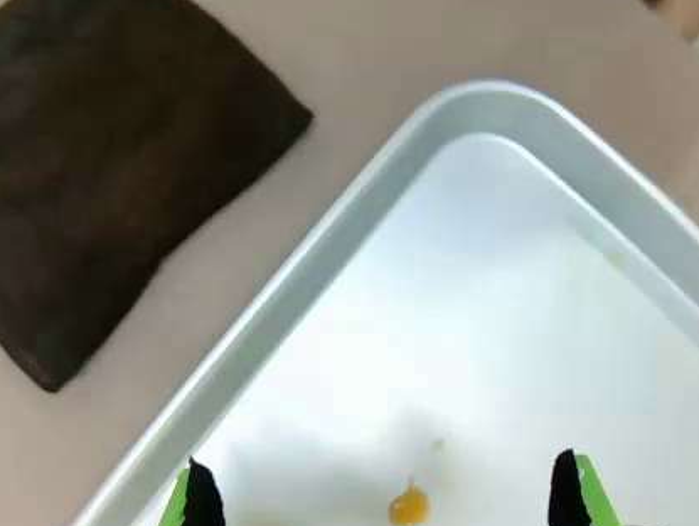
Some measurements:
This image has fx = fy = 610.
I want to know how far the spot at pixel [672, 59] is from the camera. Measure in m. 0.31
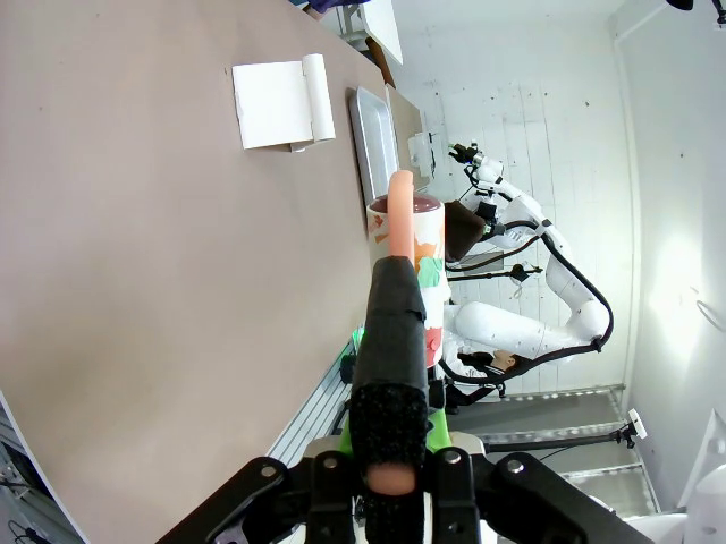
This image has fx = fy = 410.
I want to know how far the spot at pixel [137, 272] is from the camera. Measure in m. 0.29
